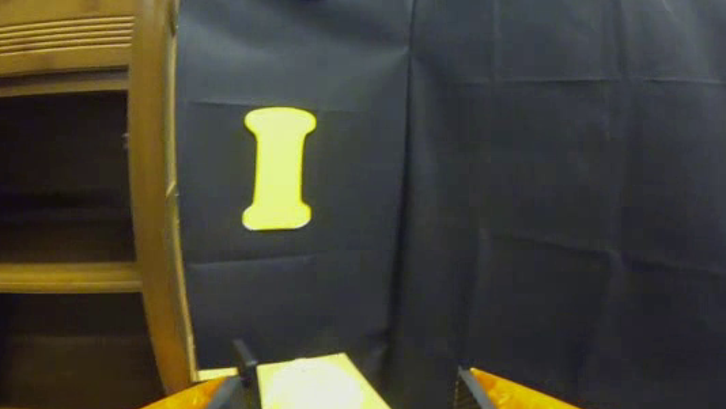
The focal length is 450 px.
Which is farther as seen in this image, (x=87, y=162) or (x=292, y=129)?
(x=292, y=129)

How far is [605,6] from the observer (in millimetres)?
707

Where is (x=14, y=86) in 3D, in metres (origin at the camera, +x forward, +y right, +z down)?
(0.292, -0.321, -0.120)

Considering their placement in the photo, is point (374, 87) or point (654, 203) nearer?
point (654, 203)

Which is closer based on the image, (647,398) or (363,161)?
(647,398)

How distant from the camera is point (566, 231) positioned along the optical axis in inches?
32.12

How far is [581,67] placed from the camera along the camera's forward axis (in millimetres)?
770

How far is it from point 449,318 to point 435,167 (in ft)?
1.419

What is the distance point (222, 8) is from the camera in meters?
0.859

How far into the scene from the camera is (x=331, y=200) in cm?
105.9

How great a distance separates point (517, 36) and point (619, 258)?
591mm

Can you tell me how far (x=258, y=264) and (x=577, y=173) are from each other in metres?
0.731

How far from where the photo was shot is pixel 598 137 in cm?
75.3

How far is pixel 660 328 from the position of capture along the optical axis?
2.110 feet

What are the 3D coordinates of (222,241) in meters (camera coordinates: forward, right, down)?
(0.933, -0.313, 0.095)

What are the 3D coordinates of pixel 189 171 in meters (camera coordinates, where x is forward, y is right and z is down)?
(0.879, -0.371, -0.077)

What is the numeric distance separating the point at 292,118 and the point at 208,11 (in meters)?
0.350

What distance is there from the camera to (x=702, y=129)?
0.585 m

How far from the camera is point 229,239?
94.1 centimetres

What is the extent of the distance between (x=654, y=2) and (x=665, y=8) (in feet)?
0.096

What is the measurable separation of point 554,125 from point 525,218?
23.0 cm
